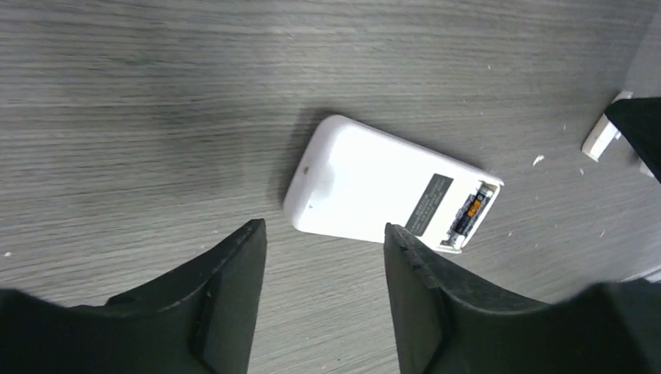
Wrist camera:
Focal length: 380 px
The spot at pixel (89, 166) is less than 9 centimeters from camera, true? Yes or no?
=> no
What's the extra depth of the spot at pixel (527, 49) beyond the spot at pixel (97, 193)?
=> approximately 6.7 centimeters
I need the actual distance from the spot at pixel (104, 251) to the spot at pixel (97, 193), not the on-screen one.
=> approximately 2.6 centimeters
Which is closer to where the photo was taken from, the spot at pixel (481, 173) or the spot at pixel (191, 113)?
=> the spot at pixel (191, 113)
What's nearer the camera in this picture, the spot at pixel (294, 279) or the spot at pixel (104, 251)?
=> the spot at pixel (104, 251)
